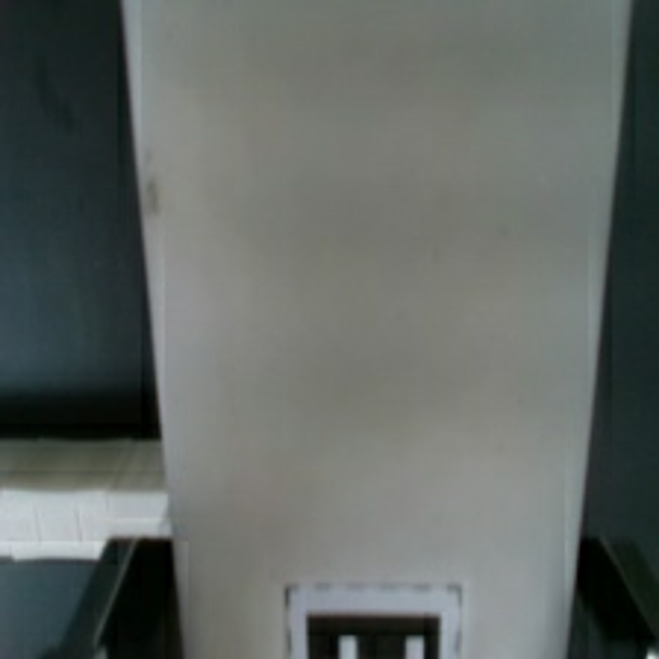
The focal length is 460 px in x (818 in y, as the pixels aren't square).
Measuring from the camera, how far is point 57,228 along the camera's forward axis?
21.6cm

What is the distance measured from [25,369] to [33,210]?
0.045 meters

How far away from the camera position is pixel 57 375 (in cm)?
22.6

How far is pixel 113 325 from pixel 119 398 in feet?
0.069

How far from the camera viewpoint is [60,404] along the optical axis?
0.228 metres

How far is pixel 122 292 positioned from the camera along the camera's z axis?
0.722ft

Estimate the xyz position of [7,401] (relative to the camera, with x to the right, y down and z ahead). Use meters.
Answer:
(-0.160, 0.021, 0.228)

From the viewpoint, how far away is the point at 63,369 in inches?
8.89

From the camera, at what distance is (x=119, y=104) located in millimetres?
208

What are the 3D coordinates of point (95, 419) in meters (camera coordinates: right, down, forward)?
(-0.117, 0.026, 0.229)

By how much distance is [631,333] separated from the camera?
22.1cm

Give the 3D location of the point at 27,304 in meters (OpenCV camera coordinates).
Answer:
(-0.145, -0.005, 0.221)

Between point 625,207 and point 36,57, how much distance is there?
264mm

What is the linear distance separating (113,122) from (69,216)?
33mm

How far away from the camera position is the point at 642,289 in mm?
217

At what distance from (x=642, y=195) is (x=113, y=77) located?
0.781ft

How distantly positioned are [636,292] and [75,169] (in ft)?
0.855

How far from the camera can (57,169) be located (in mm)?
211
